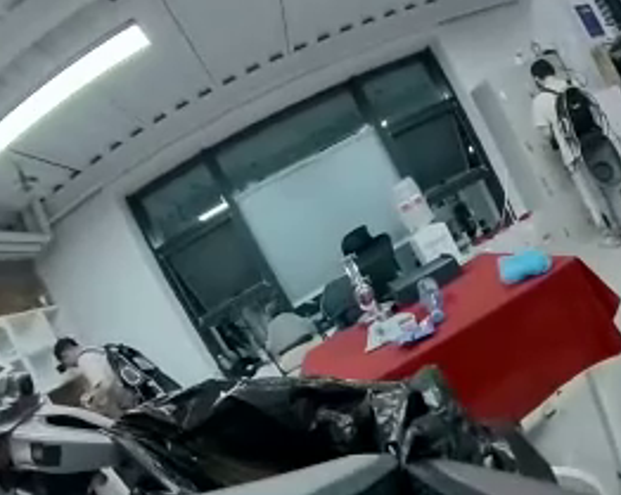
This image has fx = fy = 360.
Quick one: depth of the surface at (401, 185)? Report lengths in m. Answer in a sentence.
I'd estimate 2.99 m.
Quick one: depth of the surface at (95, 363)? Report lengths in m. Answer in a sentence.
I'd estimate 2.61 m.
Quick one: depth of the surface at (325, 214)? Report lengths in m. Answer in a sentence.
I'd estimate 3.64 m.
Quick one: depth of the surface at (513, 193)? Report lengths in m. Answer in a sentence.
I'd estimate 3.26 m.
Quick one: depth of the surface at (238, 69)? Report lengths in m. Answer in a sentence.
I'd estimate 3.16 m.
